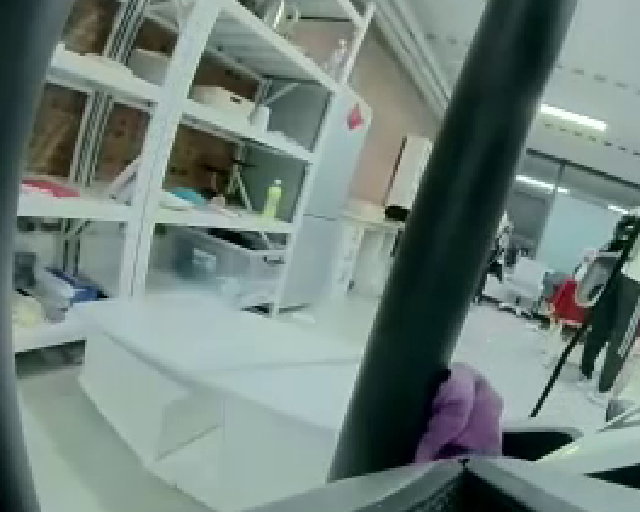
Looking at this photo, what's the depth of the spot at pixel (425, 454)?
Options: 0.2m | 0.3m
0.2m
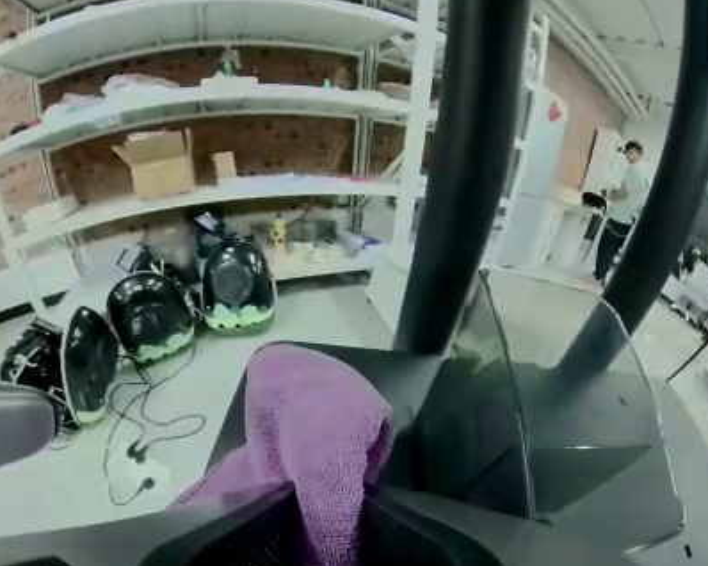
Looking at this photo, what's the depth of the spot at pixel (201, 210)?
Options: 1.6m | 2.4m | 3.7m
1.6m
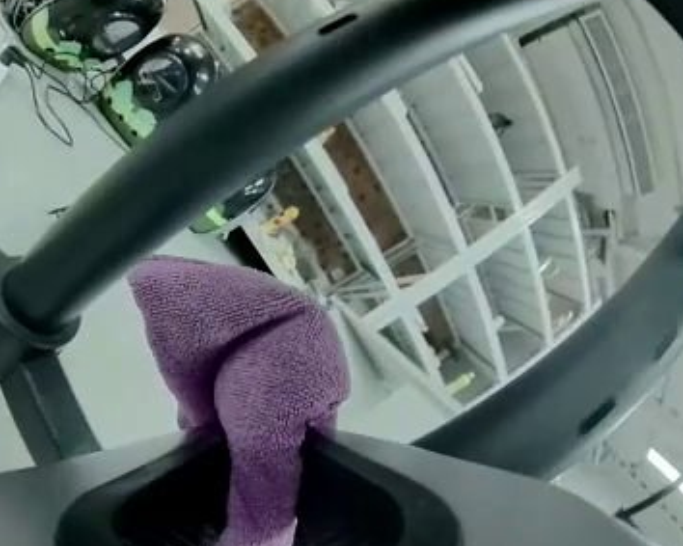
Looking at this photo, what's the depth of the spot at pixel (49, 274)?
0.1m.
